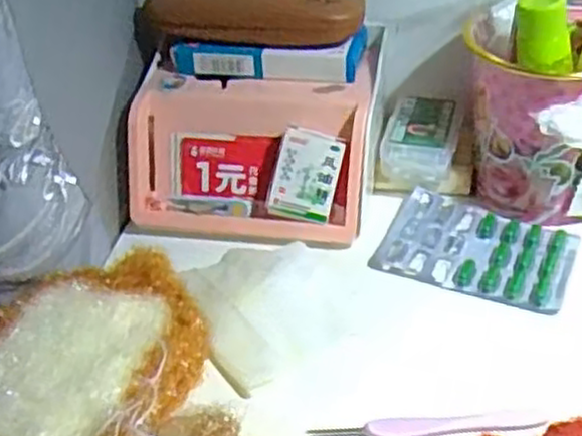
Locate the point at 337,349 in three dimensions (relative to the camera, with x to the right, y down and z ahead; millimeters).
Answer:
(27, 76, 436)

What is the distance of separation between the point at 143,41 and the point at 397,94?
0.655 ft

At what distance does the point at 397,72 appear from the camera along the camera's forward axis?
22.96 inches

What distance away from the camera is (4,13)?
1.233ft

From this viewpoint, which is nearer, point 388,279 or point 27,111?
point 27,111

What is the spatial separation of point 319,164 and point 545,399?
201 millimetres

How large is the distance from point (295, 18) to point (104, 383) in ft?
0.935

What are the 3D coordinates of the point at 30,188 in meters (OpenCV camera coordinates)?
(-0.146, -0.017, 0.422)

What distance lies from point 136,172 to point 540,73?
27.6 centimetres

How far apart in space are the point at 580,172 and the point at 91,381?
326 millimetres

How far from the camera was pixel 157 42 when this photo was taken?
56.4 cm

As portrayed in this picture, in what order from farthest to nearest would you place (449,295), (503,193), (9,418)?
(503,193), (449,295), (9,418)

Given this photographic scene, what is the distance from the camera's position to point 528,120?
1.528 ft

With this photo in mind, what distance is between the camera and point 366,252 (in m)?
0.514

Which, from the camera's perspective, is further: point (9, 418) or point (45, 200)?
point (45, 200)

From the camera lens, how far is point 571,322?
0.444 meters

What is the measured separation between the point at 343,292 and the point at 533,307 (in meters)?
0.116

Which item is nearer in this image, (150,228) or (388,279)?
(388,279)

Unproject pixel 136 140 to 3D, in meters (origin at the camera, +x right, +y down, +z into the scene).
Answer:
(-0.109, -0.055, 0.530)

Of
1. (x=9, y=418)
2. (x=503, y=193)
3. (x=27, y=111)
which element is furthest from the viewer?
(x=503, y=193)

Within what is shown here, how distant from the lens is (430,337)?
0.447 meters

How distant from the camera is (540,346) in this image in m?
0.434

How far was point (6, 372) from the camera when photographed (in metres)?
0.394
